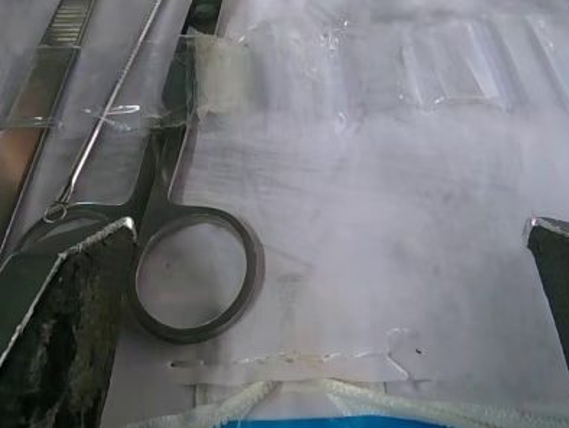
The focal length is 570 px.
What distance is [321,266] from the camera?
0.335 ft

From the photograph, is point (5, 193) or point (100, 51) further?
point (100, 51)

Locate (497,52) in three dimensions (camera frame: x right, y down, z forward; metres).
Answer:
(0.051, -0.038, 0.133)

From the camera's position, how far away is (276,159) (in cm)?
11.7

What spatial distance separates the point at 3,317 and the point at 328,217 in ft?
0.20

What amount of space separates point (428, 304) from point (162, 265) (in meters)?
0.05

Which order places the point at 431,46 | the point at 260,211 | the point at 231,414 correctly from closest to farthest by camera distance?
the point at 231,414 → the point at 260,211 → the point at 431,46

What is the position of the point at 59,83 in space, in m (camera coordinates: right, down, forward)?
(-0.053, -0.031, 0.130)

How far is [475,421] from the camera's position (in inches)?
3.27

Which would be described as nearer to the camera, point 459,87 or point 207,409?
point 207,409

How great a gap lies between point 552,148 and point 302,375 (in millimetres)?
70

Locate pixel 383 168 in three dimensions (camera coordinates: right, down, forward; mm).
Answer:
(20, -9, 115)

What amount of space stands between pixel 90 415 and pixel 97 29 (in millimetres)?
104

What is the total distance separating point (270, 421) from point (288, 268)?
0.03 meters

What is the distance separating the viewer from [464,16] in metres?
0.14

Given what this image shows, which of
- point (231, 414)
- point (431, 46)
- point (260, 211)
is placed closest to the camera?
point (231, 414)

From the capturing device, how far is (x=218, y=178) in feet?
0.37

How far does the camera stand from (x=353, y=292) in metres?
0.10

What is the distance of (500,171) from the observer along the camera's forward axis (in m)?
0.11

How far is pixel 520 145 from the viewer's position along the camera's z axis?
11.6cm

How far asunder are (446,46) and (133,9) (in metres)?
0.08

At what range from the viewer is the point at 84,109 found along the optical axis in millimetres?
125

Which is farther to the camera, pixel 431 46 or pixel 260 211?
pixel 431 46
